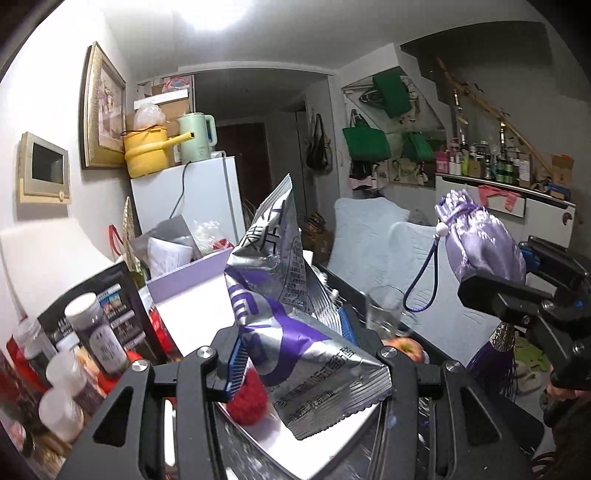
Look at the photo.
point (413, 193) depth value (m)	2.091
depth at point (357, 349) (m)	0.069
sensor-to-point (334, 96) distance (m)	1.715
